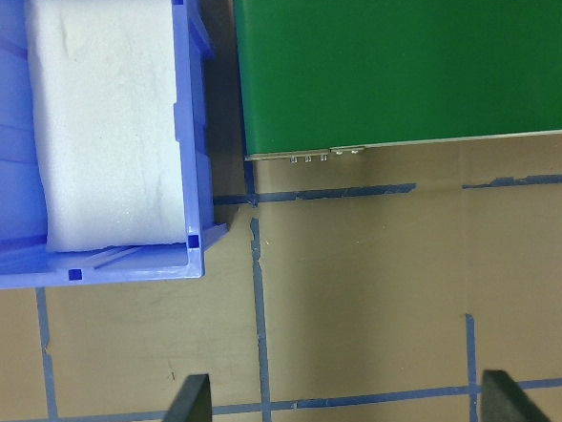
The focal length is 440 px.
Input: How far must the fingertips go to be at the mildly glossy green belt (m)? Round it.
Output: Approximately 0.33 m
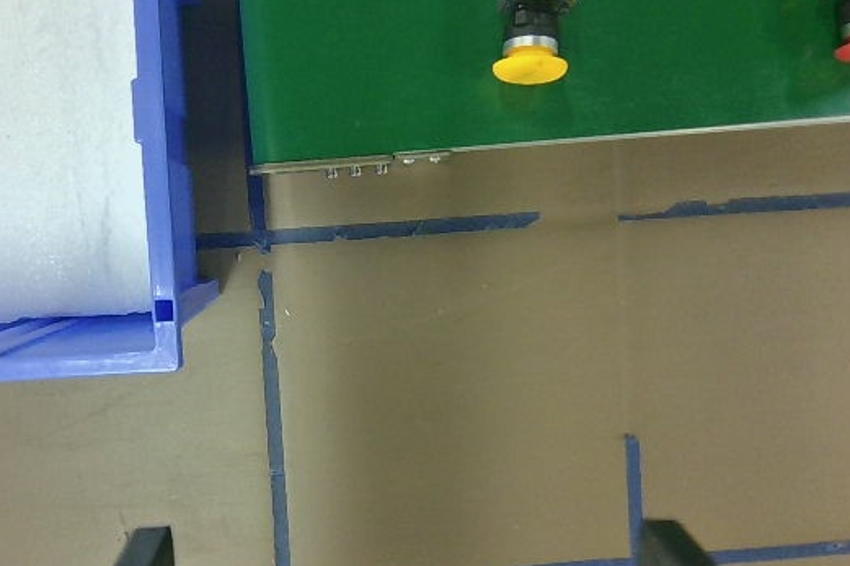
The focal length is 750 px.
Input: How far must the fingertips go to be at the yellow-capped button at 534,64 (m)? Round it.
Output: Approximately 0.31 m
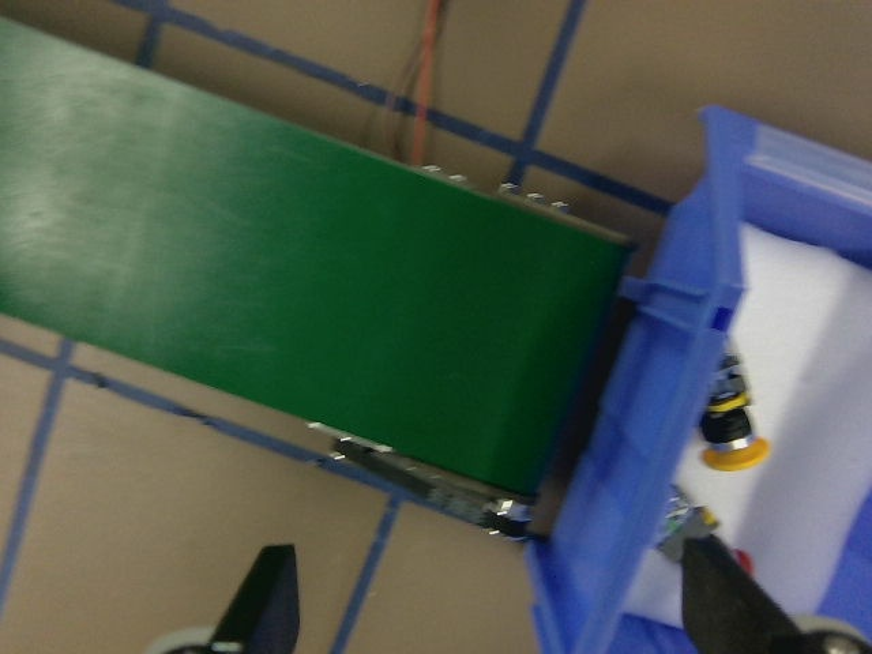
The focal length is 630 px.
Input: How far must the fingertips go to be at the mildly glossy green belt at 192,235 (m)? Round it.
Output: Approximately 0.25 m
